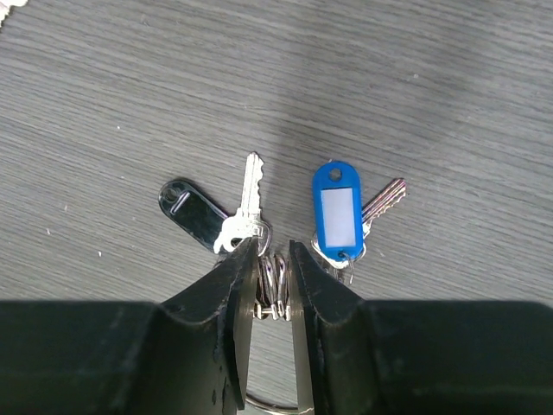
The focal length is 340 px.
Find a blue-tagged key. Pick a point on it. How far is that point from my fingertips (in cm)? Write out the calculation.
Where the fingertips would meet: pixel (271, 248), depth: about 14.9 cm
Blue-tagged key: pixel (337, 181), depth: about 15.6 cm
Ahead = object depth - fingertip depth = 15.6 - 14.9 = 0.7 cm
Right of the fingertips: about 3.0 cm
Down from the fingertips: about -3.0 cm
Distance = sqrt(ahead^2 + right^2 + down^2) = sqrt(0.7^2 + 3.0^2 + (-3.0)^2) = 4.3 cm
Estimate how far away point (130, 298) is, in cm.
20.6
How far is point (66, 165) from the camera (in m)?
0.18
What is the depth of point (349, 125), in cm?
14.8
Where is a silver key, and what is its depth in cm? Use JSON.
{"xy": [246, 224], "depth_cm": 17.2}
